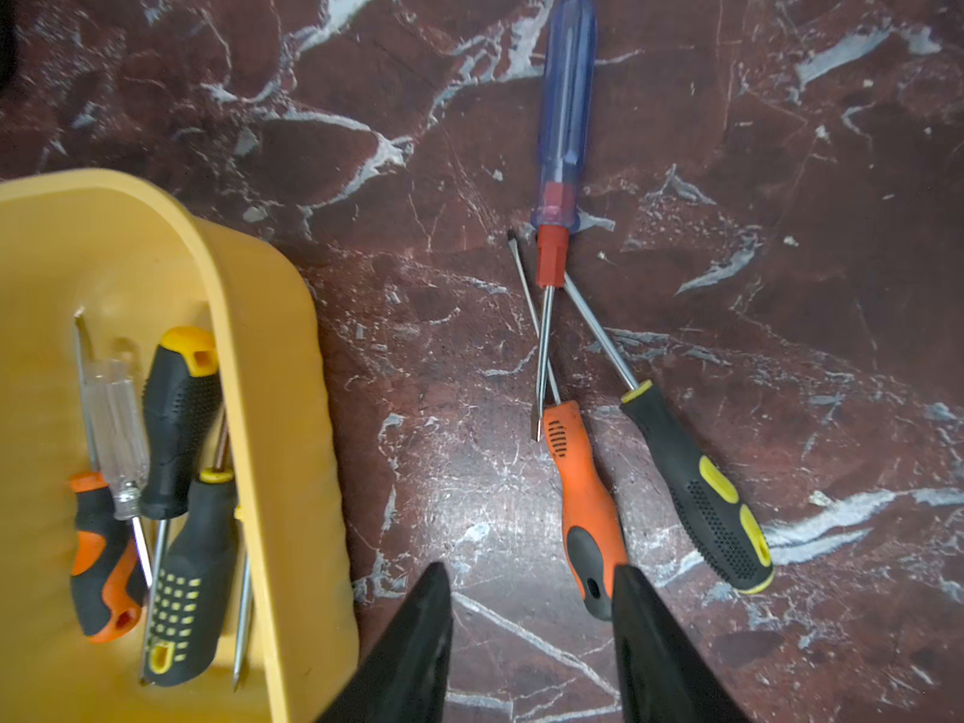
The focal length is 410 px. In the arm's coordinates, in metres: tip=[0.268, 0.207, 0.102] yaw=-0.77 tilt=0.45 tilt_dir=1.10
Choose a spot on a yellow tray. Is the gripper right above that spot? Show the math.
Yellow tray: pixel (71, 239)
Going straight down, the gripper lands at: (557, 481)
Error right in the image ≈ -0.206 m
Error up in the image ≈ 0.094 m
Image right, in the arm's axes = (cos(yaw), sin(yaw)) = (cos(-0.77), sin(-0.77)) = (0.718, -0.696)
Image up, in the arm's axes = (-sin(yaw), cos(yaw)) = (0.696, 0.718)
Move = error right * image right + error up * image up = -0.206 * (0.718, -0.696) + 0.094 * (0.696, 0.718) = (-0.082, 0.211) m
New position = tip + move = (0.268, 0.207) + (-0.082, 0.211) = (0.186, 0.418) m
Length of the move = sqrt((-0.082)^2 + 0.211^2) = 0.226 m
Lined up (within 0.02 m)? 0.226 >= 0.02, so no
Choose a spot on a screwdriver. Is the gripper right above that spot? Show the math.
Screwdriver: pixel (722, 528)
Going straight down, the gripper lands at: (557, 481)
Error right in the image ≈ 0.063 m
Error up in the image ≈ -0.012 m
Image right, in the arm's axes = (cos(yaw), sin(yaw)) = (cos(-0.77), sin(-0.77)) = (0.718, -0.696)
Image up, in the arm's axes = (-sin(yaw), cos(yaw)) = (0.696, 0.718)
Move = error right * image right + error up * image up = 0.063 * (0.718, -0.696) + (-0.012) * (0.696, 0.718) = (0.037, -0.052) m
New position = tip + move = (0.268, 0.207) + (0.037, -0.052) = (0.305, 0.155) m
Length of the move = sqrt(0.037^2 + (-0.052)^2) = 0.064 m
Lined up (within 0.02 m)? 0.064 >= 0.02, so no
